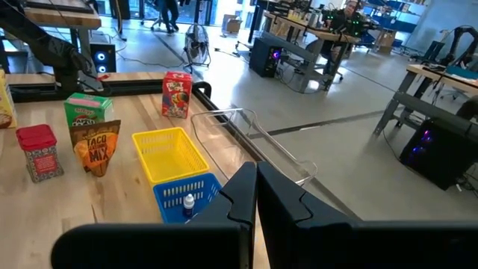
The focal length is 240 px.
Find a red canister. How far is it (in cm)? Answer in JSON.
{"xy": [37, 149], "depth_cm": 40.0}
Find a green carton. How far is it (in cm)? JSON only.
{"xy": [88, 110], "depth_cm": 45.8}
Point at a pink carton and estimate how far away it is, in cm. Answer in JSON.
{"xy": [177, 94], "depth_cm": 66.3}
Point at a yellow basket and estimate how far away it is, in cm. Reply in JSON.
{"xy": [170, 152], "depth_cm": 56.5}
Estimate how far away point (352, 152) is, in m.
2.37
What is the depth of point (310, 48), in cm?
334.4
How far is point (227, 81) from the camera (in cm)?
318.3
